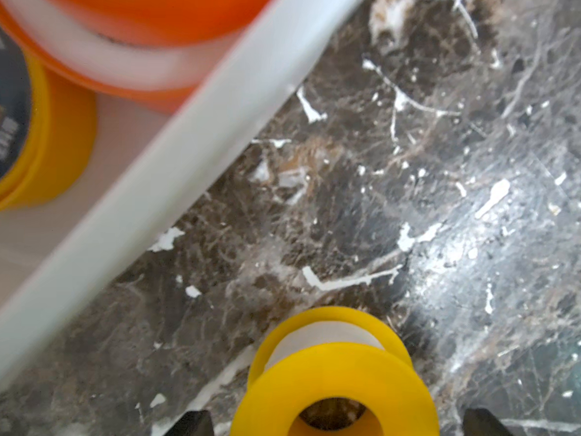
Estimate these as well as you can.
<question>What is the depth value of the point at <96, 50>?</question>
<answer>Roughly 7.7 centimeters.</answer>
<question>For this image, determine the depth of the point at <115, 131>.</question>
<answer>Depth: 10.6 centimeters.</answer>
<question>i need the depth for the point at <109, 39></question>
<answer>7.7 centimeters or so.</answer>
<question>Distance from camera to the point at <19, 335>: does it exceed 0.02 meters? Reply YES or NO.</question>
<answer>YES</answer>
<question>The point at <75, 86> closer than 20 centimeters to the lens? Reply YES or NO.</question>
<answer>YES</answer>
